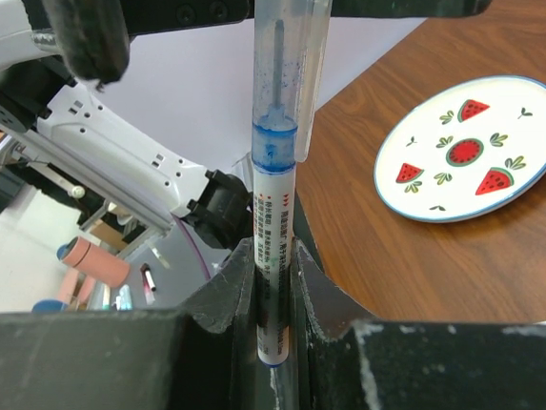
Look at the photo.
<question>From the camera's point of view, is the point at x=273, y=322 or the desk seen at x=498, y=272 farther away?</question>
<answer>The desk seen at x=498, y=272.</answer>
<question>So how far away from us is the point at x=53, y=244 in this picture? Roughly is fine.</question>
<answer>274 cm.</answer>
<question>What's the as-the-crow-flies distance from the desk seen at x=498, y=272 to the point at x=305, y=0? Roughly is fine.</question>
<answer>34 cm.</answer>
<question>Out of the point at x=397, y=381 and the point at x=398, y=235, which is closer in?</question>
<answer>The point at x=397, y=381.</answer>
